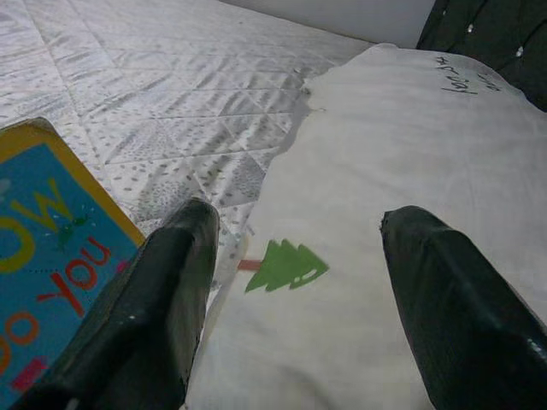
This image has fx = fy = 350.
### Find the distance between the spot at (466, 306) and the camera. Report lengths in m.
roughly 0.061 metres

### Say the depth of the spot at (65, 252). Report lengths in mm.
roughly 215 millimetres

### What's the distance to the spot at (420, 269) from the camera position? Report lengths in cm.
roughly 7.7 centimetres

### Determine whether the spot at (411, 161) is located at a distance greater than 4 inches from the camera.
yes

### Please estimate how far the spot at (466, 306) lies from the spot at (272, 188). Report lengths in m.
roughly 0.232 metres

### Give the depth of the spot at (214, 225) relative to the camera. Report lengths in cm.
roughly 9.7 centimetres

